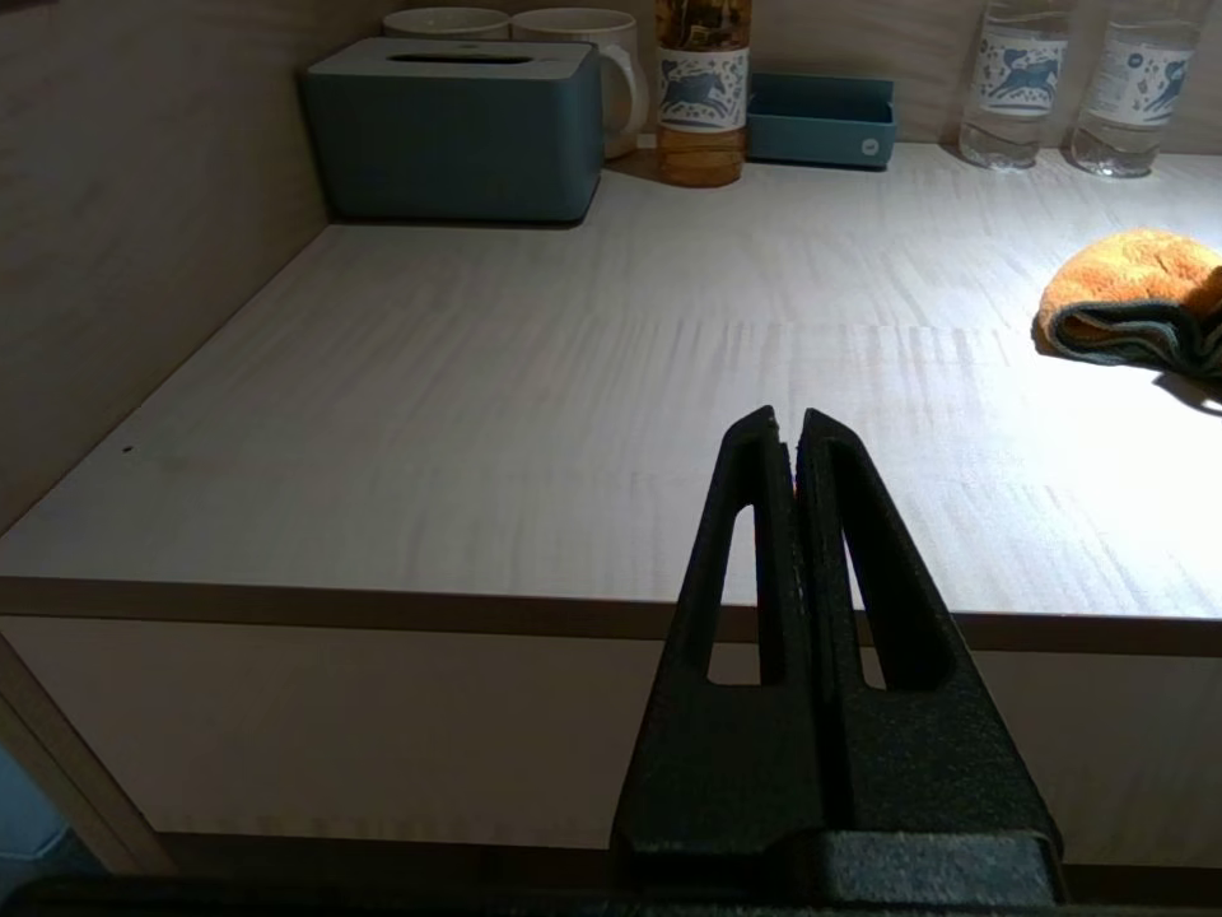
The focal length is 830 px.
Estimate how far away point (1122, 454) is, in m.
0.349
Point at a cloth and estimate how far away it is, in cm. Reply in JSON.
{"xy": [1138, 301], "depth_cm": 40.5}
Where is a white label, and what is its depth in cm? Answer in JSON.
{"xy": [1138, 84], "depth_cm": 59.4}
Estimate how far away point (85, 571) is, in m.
0.286
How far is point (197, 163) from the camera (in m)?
0.391
